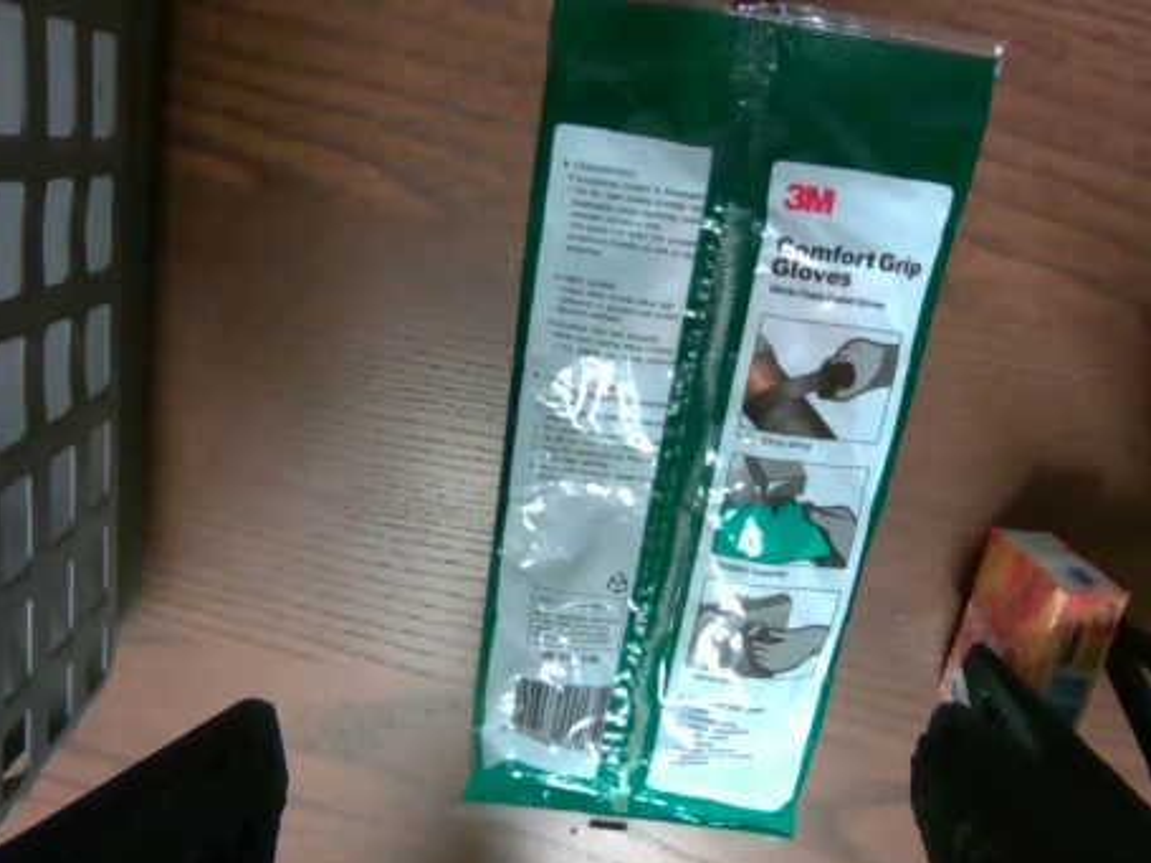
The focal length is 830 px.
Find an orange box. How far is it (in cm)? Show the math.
Location: (1046, 611)
Endpoints: (968, 606), (1105, 653)
Span in the image = √((1105 − 968)² + (653 − 606)²) = 145 px
Real span ≈ 4.8 cm
Depth = focal length × real span / span in the image = 830 × 4.8 / 145 = 27.5 cm
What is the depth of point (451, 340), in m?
0.288
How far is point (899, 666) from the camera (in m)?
0.325
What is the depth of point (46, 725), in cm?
24.3
